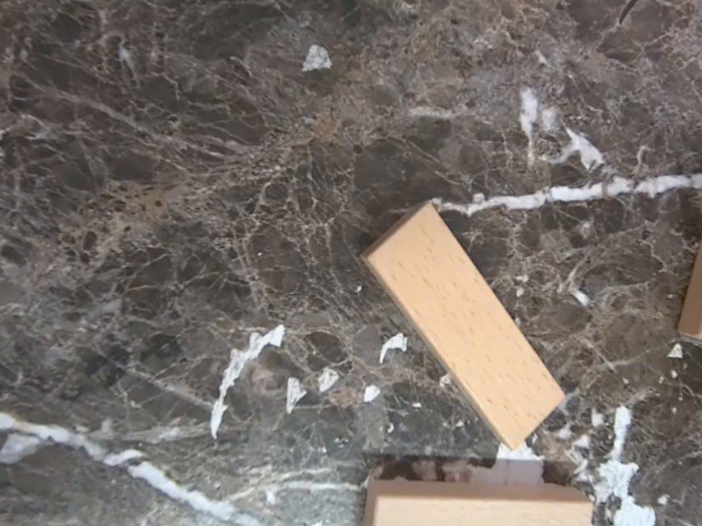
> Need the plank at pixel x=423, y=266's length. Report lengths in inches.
3.5 inches end to end.
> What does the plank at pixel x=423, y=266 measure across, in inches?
The plank at pixel x=423, y=266: about 1.2 inches.
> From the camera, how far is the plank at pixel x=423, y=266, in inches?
Estimated at 7.7 inches.
